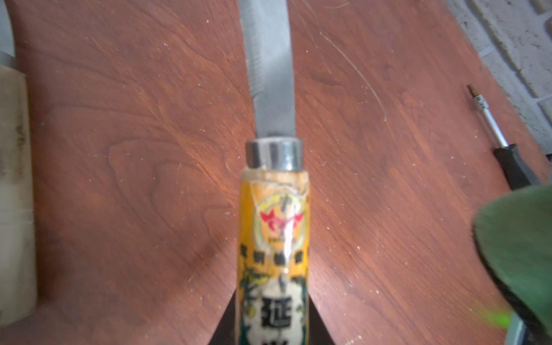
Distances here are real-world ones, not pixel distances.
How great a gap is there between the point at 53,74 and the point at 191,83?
8.5 centimetres

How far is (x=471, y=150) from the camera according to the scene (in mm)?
264

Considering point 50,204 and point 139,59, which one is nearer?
point 50,204

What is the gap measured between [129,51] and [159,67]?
0.074 ft

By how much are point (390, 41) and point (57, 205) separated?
36.2 cm

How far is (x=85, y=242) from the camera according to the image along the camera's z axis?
0.393 feet

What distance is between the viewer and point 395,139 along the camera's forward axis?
223mm

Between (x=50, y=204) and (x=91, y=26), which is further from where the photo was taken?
(x=91, y=26)

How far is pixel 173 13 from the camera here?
0.531 ft

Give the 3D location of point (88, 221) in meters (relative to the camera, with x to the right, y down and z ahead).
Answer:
(-0.115, 0.026, 0.122)

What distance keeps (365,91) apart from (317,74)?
0.062m

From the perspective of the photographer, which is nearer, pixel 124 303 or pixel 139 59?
pixel 124 303

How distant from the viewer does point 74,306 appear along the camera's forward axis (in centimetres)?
11.4

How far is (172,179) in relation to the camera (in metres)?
0.141

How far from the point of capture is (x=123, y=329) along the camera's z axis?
0.119 meters

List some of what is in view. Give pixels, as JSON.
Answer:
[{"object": "metal collar", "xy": [272, 155]}, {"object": "yellow label", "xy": [277, 224]}, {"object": "blade", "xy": [270, 74]}]

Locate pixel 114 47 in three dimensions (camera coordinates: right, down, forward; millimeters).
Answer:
(-116, -90, 143)

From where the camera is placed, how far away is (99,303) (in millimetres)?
117
